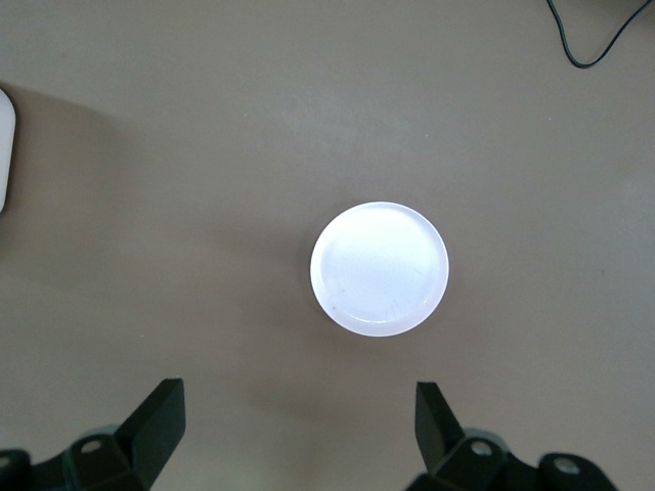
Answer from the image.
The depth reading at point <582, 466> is 94 millimetres.
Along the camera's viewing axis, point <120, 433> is 115 millimetres out.
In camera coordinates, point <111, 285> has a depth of 567 millimetres.
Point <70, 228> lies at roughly 556 millimetres from the camera.
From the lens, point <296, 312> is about 565 millimetres away.
